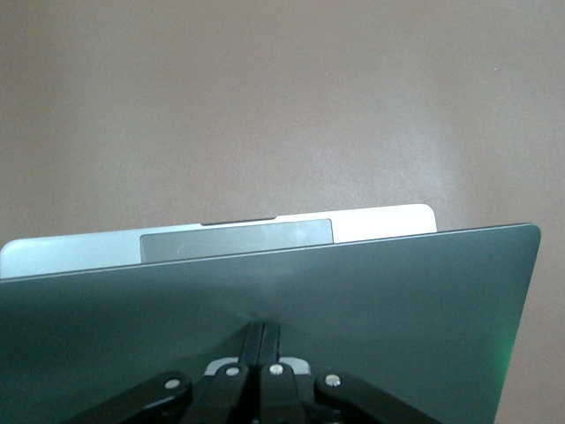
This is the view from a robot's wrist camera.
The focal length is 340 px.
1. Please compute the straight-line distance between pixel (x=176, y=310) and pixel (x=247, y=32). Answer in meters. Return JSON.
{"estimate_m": 0.221}
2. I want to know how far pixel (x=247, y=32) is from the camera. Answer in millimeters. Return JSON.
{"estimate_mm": 270}
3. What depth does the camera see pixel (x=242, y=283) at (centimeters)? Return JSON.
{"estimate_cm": 15.5}
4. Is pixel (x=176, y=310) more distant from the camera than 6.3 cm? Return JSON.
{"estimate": true}
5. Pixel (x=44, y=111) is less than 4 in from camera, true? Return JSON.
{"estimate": false}
